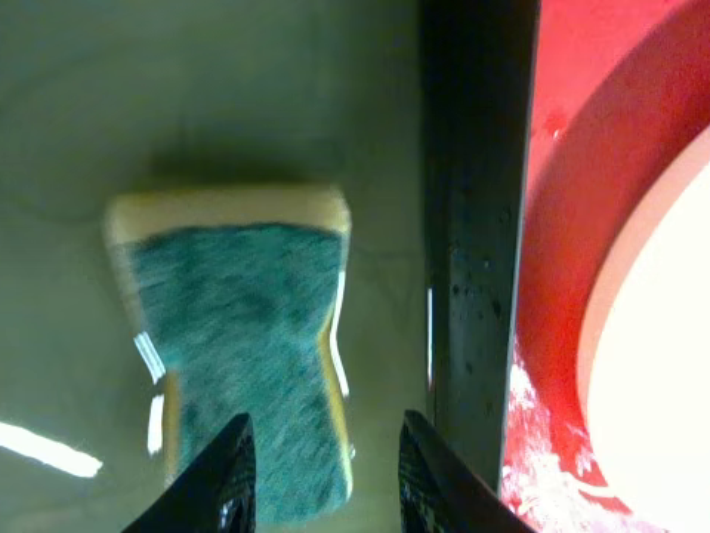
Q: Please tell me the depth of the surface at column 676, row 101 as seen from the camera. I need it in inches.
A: Estimated at 5in.
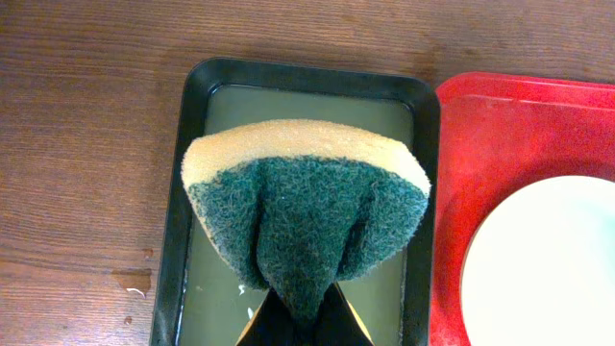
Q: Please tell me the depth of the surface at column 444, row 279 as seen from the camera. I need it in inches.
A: Estimated at 10in.
